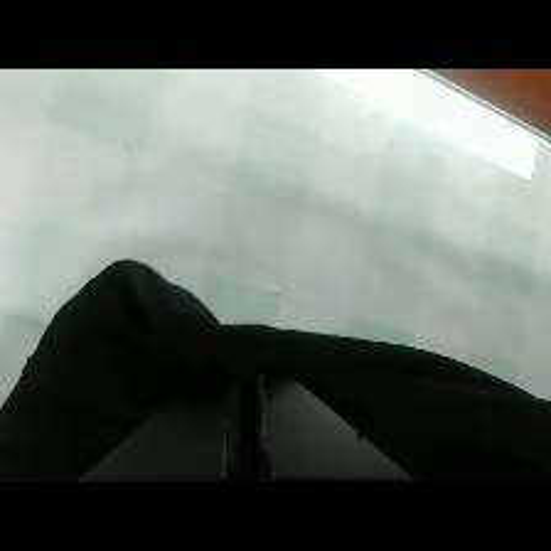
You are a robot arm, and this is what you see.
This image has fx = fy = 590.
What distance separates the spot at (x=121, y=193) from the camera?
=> 25.0 cm
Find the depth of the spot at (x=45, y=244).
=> 23.5 cm
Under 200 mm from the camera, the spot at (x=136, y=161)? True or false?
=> False
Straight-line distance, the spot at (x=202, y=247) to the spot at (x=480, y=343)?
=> 16.9 cm
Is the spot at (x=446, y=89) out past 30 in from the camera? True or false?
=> False
